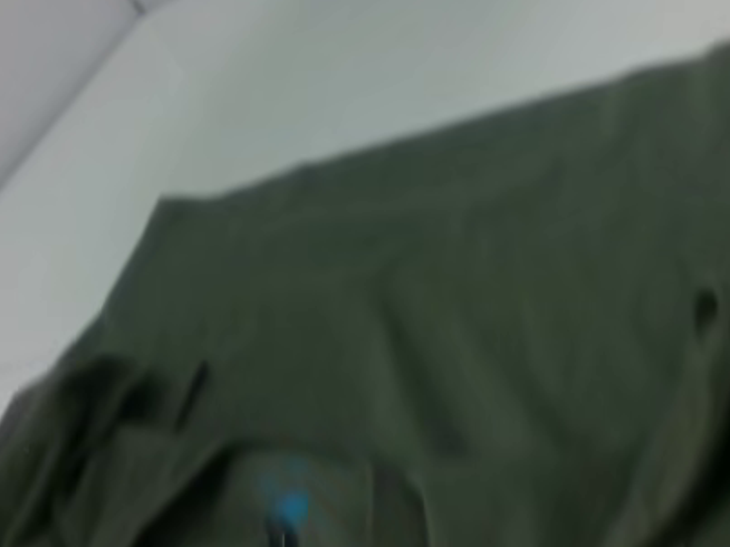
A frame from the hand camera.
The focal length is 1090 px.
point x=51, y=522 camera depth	21 inches
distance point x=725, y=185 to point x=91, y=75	35 inches
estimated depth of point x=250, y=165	30 inches
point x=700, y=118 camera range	19 inches
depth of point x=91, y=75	47 inches
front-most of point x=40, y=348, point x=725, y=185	point x=725, y=185
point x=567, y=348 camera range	17 inches
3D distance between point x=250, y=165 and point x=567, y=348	15 inches
